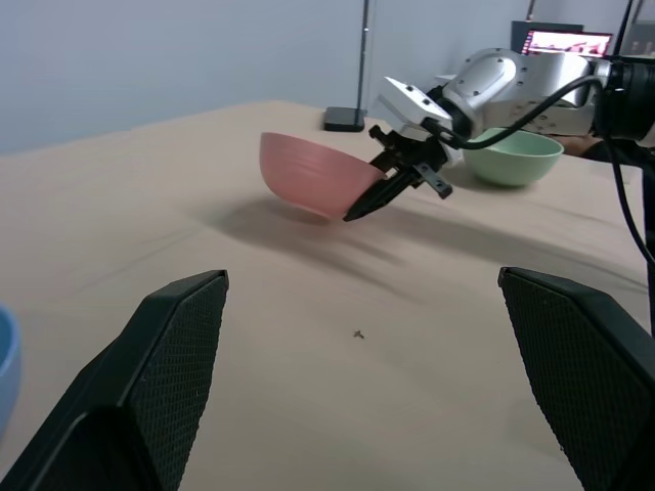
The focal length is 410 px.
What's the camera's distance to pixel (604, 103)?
Looks like 12.2 in.
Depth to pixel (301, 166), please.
Somewhere near 14.1 in.
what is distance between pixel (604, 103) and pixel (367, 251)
About 8.8 in, straight-line.
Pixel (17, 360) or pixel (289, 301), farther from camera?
Pixel (289, 301) sits farther back.
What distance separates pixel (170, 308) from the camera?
I'd estimate 2.8 in.
